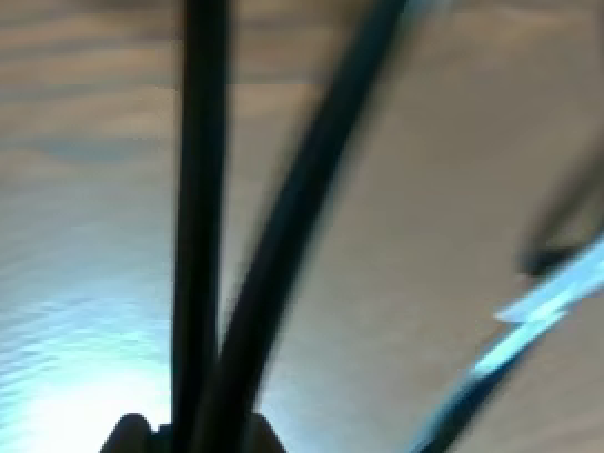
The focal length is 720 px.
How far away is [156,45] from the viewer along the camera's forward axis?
227 mm

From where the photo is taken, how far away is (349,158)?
26.1 centimetres

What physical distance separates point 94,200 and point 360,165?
95mm

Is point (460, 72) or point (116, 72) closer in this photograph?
point (116, 72)

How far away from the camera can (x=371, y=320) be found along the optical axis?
278 millimetres

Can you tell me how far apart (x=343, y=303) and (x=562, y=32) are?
131 millimetres

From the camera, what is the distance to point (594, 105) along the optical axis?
0.296 meters

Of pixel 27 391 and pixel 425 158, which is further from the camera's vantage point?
pixel 425 158

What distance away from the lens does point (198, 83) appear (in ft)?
0.771

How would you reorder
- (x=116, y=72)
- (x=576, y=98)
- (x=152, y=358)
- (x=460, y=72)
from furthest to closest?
(x=576, y=98) > (x=460, y=72) > (x=152, y=358) > (x=116, y=72)

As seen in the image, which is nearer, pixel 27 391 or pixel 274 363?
pixel 27 391

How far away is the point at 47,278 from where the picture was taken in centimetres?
22.9

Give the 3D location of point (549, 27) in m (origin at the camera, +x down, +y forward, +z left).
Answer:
(-0.074, 0.282, -0.091)

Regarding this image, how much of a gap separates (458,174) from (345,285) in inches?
2.34

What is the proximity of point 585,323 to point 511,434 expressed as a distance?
5.5cm

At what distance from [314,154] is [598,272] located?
13.6 cm

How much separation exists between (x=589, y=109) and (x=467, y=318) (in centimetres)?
9.4

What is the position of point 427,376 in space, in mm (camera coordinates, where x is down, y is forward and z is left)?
(58, 292, -47)

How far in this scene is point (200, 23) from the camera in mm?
232

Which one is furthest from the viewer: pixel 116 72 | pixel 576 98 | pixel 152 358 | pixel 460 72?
pixel 576 98

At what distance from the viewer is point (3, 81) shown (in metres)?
0.211

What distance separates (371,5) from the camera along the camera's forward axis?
0.253 meters

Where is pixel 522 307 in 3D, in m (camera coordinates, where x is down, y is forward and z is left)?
(0.032, 0.303, -0.086)
